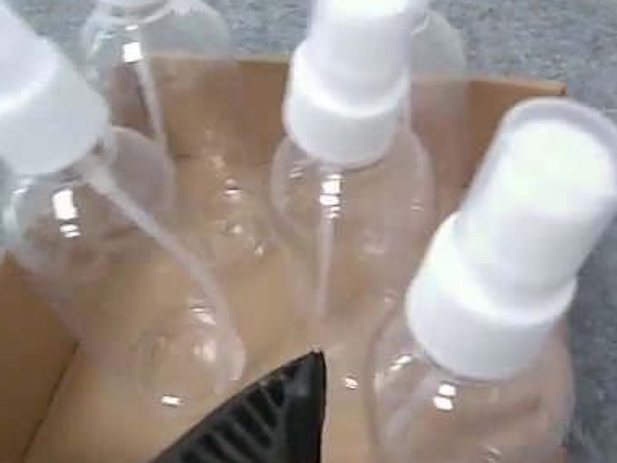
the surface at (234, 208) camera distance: 0.288 m
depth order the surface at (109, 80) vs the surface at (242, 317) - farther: the surface at (242, 317)
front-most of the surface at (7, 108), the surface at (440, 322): the surface at (440, 322)
